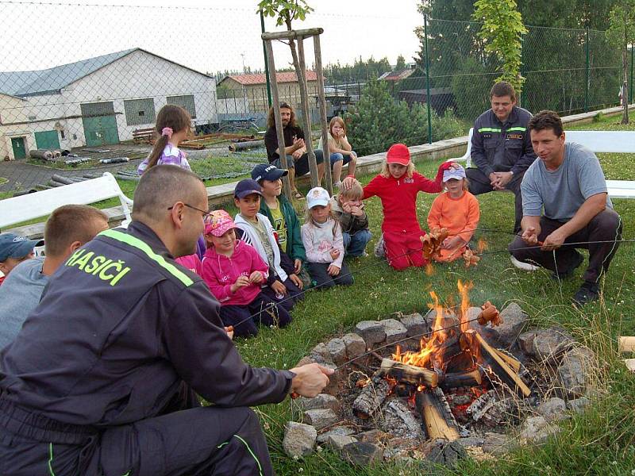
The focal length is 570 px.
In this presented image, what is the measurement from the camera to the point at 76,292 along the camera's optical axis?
81.4 inches

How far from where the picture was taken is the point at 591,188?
446 centimetres

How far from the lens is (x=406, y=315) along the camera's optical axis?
4.45 meters

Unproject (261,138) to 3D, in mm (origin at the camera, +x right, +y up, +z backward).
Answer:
(-2032, 3618, -20812)

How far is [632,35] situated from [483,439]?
18042 mm

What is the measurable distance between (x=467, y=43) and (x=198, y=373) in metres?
14.0

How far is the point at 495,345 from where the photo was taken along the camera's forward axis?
156 inches

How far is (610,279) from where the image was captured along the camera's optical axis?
4676 mm

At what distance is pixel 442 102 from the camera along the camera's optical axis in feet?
45.9

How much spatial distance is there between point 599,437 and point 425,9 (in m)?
27.8

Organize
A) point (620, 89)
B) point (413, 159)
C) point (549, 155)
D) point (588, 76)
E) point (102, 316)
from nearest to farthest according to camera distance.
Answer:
point (102, 316)
point (549, 155)
point (413, 159)
point (588, 76)
point (620, 89)

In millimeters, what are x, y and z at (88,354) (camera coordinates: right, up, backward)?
(-797, -405, -1995)

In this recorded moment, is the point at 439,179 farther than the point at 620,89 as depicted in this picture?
No

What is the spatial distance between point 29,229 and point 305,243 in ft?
10.9

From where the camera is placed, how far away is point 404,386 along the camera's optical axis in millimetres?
3566

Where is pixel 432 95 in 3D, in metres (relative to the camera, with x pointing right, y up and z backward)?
(2.64, 3.28, -13.18)

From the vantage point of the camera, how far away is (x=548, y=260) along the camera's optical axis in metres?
4.82

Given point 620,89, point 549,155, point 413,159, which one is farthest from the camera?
point 620,89

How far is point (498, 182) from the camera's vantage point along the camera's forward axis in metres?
6.21

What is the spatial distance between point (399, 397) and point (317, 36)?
13.4ft

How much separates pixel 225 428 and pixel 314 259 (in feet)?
10.5

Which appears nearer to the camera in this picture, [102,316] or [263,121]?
[102,316]
